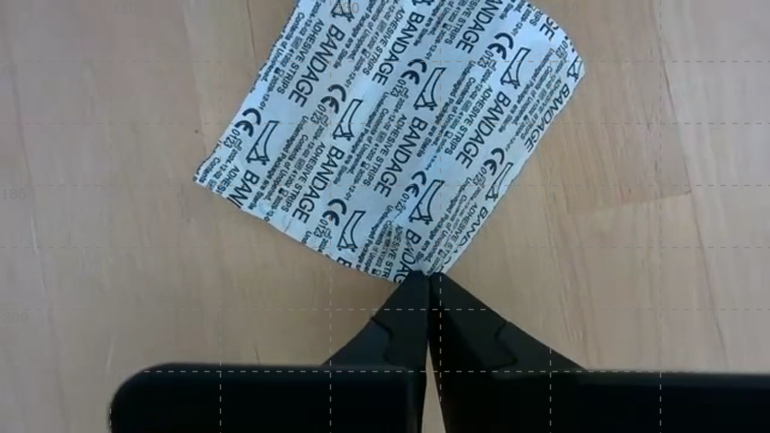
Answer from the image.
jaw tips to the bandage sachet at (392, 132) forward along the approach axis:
13 mm
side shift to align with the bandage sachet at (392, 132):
9 mm to the left
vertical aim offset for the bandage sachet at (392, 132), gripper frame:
41 mm up
